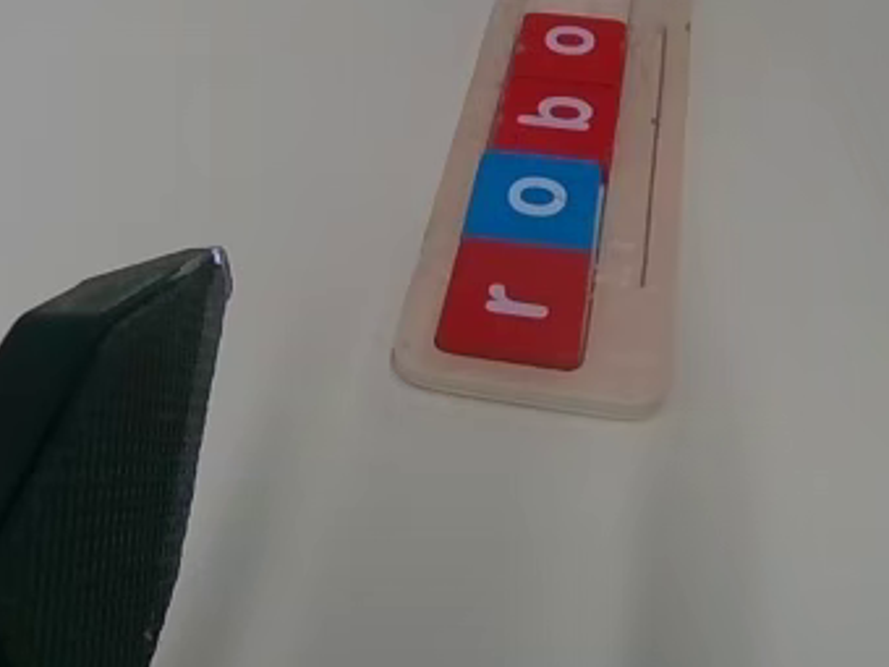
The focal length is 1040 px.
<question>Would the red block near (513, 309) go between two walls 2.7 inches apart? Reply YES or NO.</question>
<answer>YES</answer>
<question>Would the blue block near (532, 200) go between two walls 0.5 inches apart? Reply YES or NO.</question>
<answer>NO</answer>
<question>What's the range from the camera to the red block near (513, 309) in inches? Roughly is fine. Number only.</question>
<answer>8</answer>
